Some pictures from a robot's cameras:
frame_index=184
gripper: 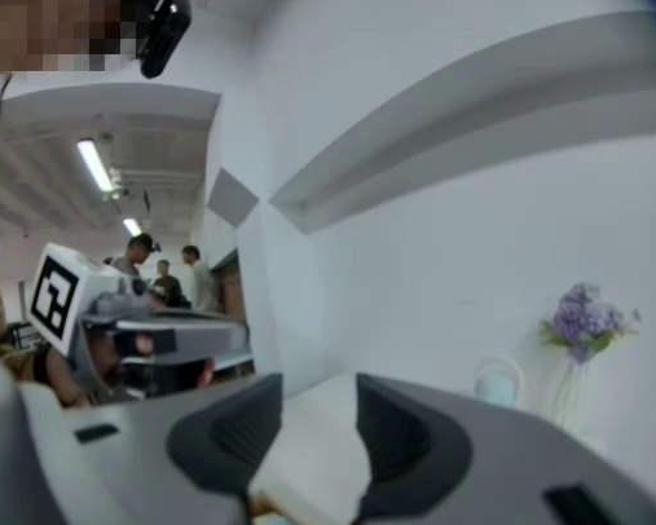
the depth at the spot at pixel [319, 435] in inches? 14.8
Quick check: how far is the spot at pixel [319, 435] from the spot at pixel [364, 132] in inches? 29.4
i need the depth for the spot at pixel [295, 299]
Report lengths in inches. 29.6
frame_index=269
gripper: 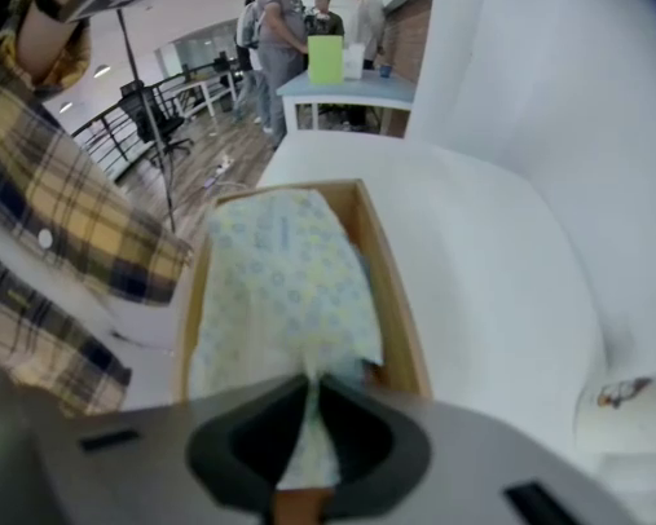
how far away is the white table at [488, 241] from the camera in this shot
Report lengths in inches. 9.2
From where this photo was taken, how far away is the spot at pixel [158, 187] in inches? 73.7
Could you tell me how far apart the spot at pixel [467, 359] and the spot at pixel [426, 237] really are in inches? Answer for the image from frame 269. 5.7
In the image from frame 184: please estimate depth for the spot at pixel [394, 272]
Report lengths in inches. 20.8
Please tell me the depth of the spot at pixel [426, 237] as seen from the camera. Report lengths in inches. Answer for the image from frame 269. 9.0
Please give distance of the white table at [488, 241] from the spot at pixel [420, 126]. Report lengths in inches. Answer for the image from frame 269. 24.4
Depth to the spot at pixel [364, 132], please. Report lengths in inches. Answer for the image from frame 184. 16.8
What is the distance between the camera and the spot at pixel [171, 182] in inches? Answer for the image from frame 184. 96.1
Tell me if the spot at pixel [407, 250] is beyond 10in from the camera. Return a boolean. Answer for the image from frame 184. true
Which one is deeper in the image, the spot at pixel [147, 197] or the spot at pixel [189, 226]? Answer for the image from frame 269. spot at pixel [147, 197]
